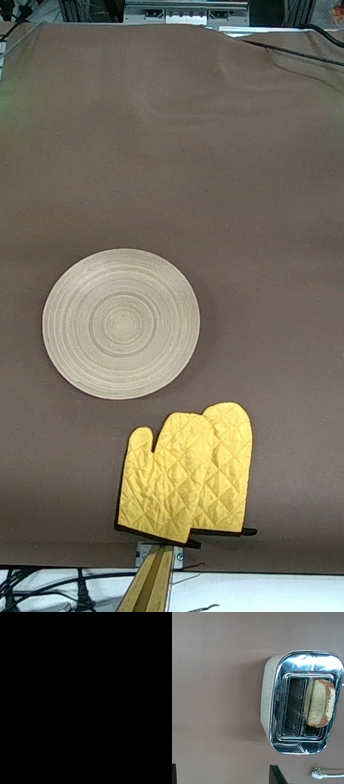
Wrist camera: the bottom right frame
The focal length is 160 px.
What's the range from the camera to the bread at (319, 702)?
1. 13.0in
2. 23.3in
1
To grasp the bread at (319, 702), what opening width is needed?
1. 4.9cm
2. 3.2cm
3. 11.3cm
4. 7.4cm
1
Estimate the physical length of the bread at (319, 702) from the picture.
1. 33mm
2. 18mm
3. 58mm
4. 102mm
4
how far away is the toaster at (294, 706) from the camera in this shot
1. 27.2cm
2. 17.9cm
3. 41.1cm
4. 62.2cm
3
